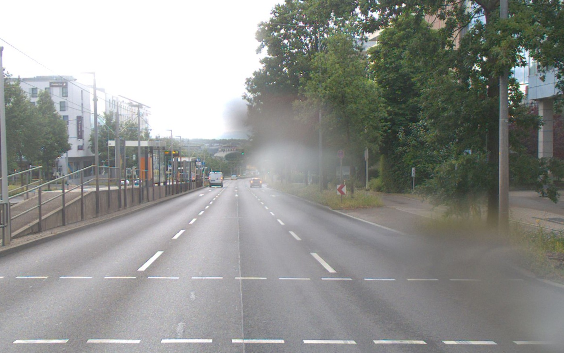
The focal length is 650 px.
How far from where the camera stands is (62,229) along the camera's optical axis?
17.8 m

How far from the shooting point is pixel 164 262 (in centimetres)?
1212

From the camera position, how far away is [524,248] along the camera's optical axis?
12.7 m

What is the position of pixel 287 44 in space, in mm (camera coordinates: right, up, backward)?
(375, 8449, -43599)

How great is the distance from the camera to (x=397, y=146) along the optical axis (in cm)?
4923

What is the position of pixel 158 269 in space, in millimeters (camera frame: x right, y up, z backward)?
(-2138, -1524, -11119)

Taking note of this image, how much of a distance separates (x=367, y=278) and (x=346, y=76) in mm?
27186

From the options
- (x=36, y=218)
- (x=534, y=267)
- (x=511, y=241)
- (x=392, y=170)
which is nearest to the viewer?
(x=534, y=267)

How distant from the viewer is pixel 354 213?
29771mm

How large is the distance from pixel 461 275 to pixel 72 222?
13.5 metres

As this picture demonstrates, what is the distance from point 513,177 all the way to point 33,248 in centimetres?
1138

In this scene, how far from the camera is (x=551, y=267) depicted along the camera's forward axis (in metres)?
11.1

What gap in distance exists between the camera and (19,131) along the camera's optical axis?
7227 cm

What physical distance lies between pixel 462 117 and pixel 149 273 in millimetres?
9371

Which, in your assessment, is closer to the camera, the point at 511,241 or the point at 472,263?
the point at 472,263

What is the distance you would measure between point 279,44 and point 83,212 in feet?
80.8

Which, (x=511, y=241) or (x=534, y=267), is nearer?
(x=534, y=267)

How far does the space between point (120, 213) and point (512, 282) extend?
65.7 ft

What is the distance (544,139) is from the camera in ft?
143

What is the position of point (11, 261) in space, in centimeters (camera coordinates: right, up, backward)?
(-505, -151, -1188)

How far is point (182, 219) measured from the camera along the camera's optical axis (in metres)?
25.2

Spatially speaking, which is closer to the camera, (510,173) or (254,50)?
(510,173)

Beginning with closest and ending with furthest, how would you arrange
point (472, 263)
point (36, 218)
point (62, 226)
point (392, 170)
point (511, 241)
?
1. point (472, 263)
2. point (511, 241)
3. point (36, 218)
4. point (62, 226)
5. point (392, 170)
